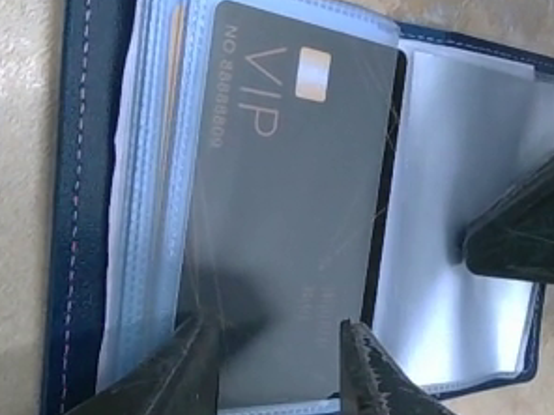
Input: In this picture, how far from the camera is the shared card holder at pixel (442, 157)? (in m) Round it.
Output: Its depth is about 0.20 m.
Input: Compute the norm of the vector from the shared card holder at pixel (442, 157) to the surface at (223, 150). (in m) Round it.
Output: It comes to 0.07 m.
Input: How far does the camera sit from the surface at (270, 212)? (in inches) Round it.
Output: 6 in.
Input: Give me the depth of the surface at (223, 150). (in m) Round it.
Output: Estimated at 0.15 m.
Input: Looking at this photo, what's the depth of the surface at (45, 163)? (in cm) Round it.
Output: It's about 14 cm away.
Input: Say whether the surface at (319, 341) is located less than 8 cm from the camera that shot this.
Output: No
